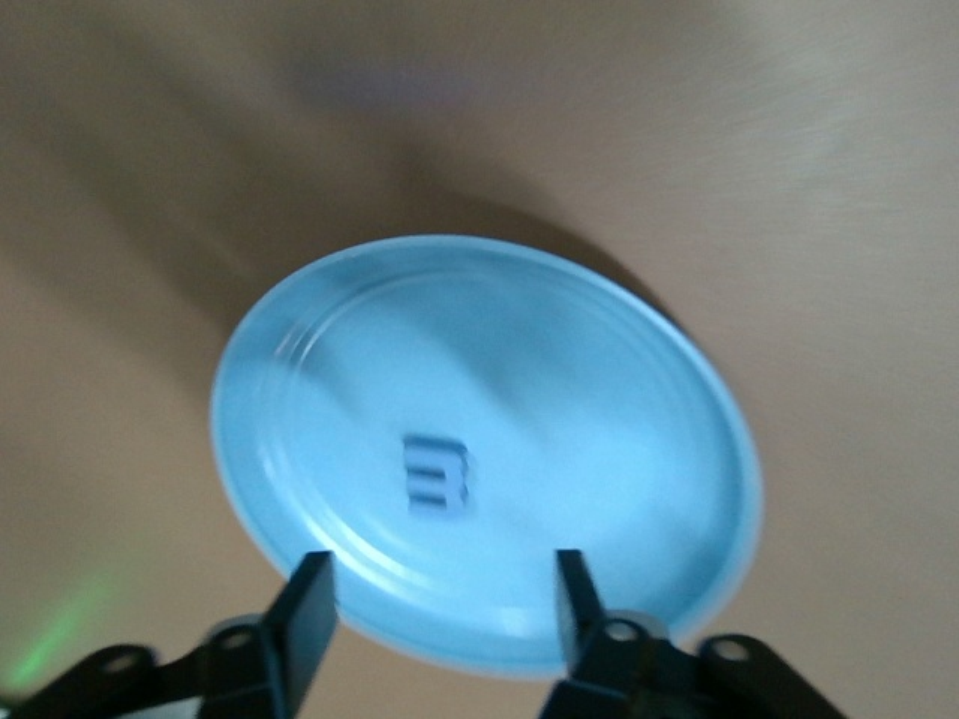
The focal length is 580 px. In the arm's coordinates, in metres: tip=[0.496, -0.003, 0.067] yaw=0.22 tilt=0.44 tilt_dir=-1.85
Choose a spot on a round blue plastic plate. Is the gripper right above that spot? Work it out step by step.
Round blue plastic plate: pixel (447, 411)
Spot straight below the gripper: (489, 440)
Error right in the image ≈ -0.016 m
Error up in the image ≈ 0.012 m
Image right, in the arm's axes = (cos(yaw), sin(yaw)) = (cos(0.22), sin(0.22)) = (0.976, 0.218)
Image up, in the arm's axes = (-sin(yaw), cos(yaw)) = (-0.218, 0.976)
Move = error right × image right + error up × image up = -0.016 × (0.976, 0.218) + 0.012 × (-0.218, 0.976) = (-0.018, 0.008) m
Goal = tip + move = (0.496, -0.003) + (-0.018, 0.008) = (0.478, 0.005) m
Length of the move = √((-0.018)² + 0.008²) = 0.01970 m
Lined up (within 0.02 m)? 0.01970 < 0.02, so yes
